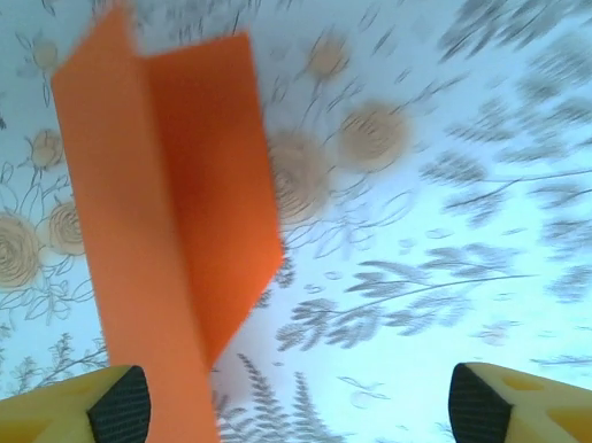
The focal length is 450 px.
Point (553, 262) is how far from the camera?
182 millimeters
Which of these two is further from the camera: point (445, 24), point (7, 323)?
point (7, 323)
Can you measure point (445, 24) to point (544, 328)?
130 millimeters
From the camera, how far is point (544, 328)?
185 millimeters
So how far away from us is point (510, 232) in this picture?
183 millimeters
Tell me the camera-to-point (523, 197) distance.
181 millimeters
